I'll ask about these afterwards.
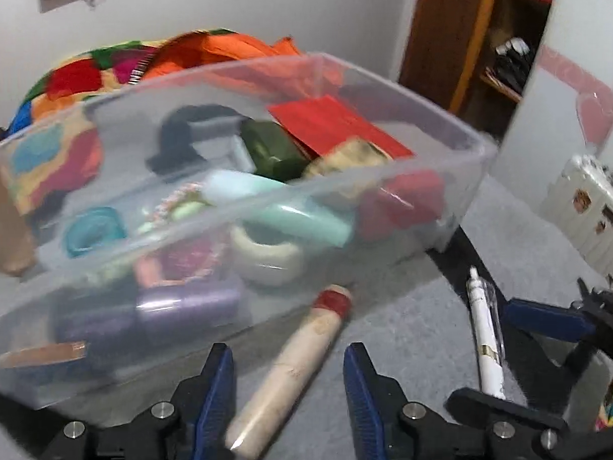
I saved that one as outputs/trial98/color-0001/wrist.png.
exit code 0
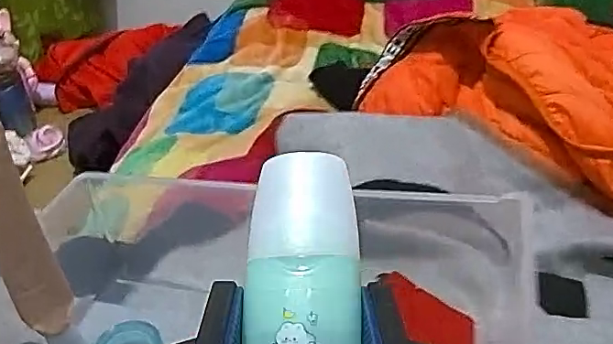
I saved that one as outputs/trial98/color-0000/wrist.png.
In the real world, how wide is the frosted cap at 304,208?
Approx. 0.9 inches
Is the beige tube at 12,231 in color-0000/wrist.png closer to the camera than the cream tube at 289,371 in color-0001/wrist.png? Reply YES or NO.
NO
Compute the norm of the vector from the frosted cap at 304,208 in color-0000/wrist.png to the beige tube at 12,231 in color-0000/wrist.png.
Approx. 7.6 inches
